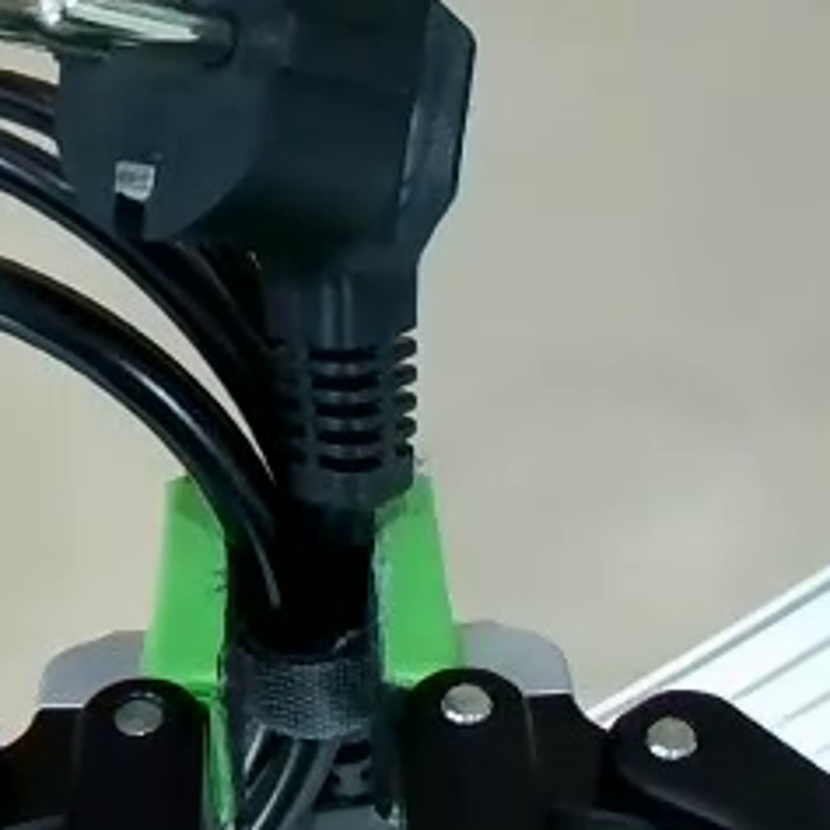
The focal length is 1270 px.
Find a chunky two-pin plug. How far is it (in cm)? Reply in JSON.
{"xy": [267, 68], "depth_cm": 10.6}
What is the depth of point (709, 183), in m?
0.375
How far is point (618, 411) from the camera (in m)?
0.394
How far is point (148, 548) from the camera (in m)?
0.419
